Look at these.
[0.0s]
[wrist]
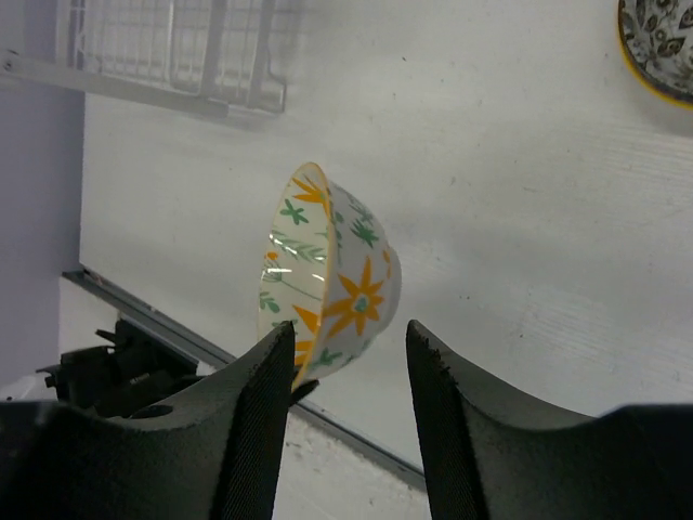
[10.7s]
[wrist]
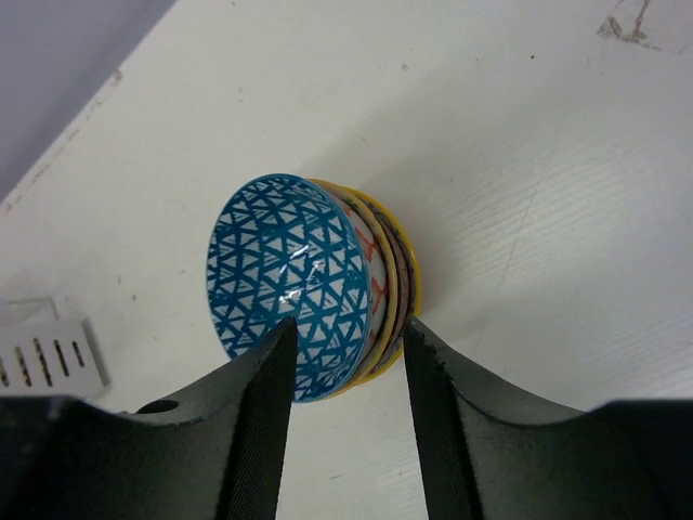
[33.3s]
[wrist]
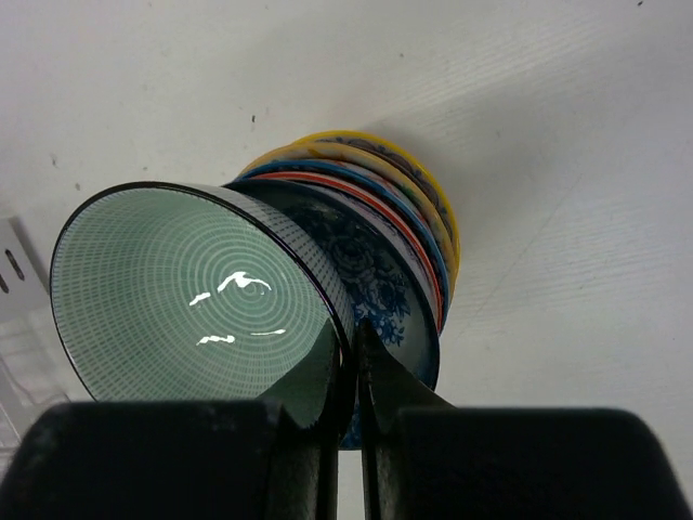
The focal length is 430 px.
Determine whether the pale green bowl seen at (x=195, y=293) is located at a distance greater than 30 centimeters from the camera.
Nope.

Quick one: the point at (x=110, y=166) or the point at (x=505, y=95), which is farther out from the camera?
The point at (x=110, y=166).

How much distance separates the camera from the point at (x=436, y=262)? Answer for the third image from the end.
Around 37.4 centimeters.

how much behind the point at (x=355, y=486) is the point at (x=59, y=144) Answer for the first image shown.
Around 25.3 centimeters.

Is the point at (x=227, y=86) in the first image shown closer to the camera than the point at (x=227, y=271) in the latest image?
Nope.

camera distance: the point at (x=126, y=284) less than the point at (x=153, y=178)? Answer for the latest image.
Yep.

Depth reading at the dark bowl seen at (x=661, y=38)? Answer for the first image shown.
Around 23.2 centimeters.

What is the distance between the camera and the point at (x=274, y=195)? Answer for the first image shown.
Around 47.2 centimeters.

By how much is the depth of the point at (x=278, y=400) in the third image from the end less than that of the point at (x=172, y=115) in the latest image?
17.4 centimeters.

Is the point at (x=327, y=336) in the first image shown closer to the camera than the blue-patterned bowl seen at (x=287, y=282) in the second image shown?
Yep.

